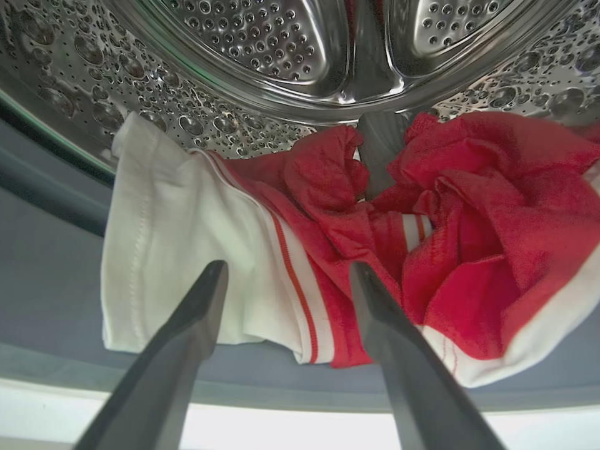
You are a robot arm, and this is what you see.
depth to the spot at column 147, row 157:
12.4 cm
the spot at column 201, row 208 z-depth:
13.1 cm
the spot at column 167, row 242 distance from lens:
11.4 cm
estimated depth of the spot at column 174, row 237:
11.7 cm
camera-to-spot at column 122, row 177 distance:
11.0 cm
